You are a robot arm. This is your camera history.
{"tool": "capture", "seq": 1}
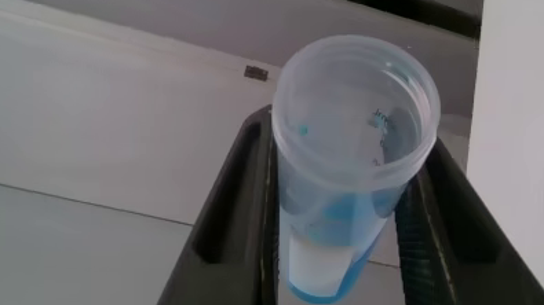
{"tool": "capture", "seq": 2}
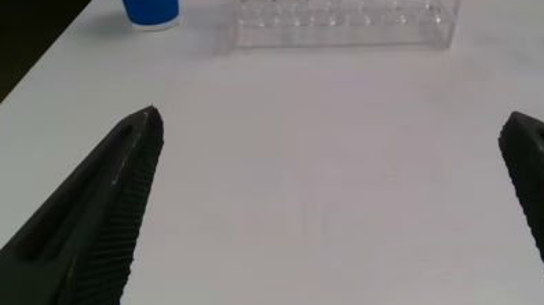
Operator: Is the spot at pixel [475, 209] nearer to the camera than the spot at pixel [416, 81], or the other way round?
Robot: the spot at pixel [475, 209]
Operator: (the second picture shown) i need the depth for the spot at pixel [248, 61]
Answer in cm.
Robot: 45.2 centimetres
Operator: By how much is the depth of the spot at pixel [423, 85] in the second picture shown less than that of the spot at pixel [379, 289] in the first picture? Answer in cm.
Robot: 66.5 centimetres
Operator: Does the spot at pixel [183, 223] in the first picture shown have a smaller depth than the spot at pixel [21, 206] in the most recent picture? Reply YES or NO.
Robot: NO
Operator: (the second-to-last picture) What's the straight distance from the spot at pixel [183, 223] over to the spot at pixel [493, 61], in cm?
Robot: 79.7 centimetres
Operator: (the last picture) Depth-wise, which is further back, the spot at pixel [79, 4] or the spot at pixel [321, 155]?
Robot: the spot at pixel [79, 4]
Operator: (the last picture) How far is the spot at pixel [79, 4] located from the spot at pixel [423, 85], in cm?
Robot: 252.4 centimetres
